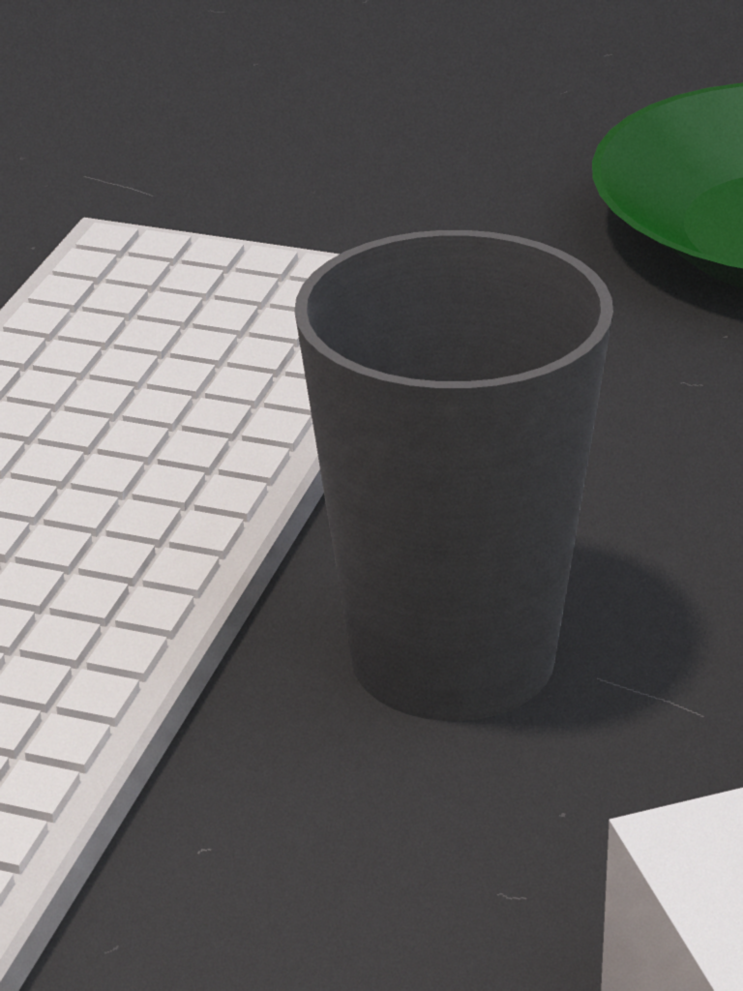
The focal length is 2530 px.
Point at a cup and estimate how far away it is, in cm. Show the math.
Position in the image: (453, 458)
Edge pixels: (387, 705), (466, 231)
Apparent size = √((466 - 387)² + (705 - 231)²) = 481 px
True size ≈ 12.5 cm
Distance = focal length × true size / apparent size = 2530 × 12.5 / 481 = 65.7 cm
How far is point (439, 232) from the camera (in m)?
0.653
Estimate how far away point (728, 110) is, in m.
0.916
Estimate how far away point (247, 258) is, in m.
0.835
